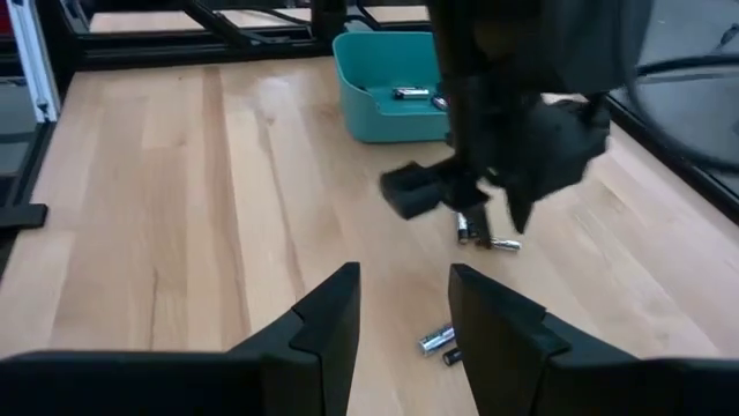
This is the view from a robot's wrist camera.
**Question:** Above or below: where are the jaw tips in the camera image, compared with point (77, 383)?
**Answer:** above

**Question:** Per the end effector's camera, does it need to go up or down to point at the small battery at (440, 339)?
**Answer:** down

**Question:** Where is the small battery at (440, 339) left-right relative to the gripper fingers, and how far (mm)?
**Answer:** right by 42

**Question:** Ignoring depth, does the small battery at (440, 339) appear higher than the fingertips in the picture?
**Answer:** no

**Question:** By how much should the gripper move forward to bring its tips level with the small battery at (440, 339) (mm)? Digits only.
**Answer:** 143

